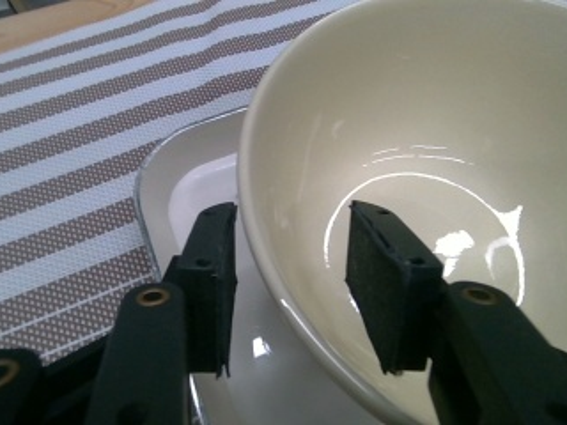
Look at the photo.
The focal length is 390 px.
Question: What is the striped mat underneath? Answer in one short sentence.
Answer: The striped mat is under the pale dish and the bowl.

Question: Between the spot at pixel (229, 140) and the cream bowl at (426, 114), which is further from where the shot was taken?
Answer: the spot at pixel (229, 140)

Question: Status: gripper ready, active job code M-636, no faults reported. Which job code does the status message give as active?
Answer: M-636

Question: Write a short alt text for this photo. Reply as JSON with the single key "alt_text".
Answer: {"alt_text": "Black gripper fingers on either side of the rim of a cream bowl, with a white dish and a striped mat below"}

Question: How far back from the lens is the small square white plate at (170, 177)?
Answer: about 0.151 metres

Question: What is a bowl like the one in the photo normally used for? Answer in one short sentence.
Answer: It is normally used for holding or serving food.

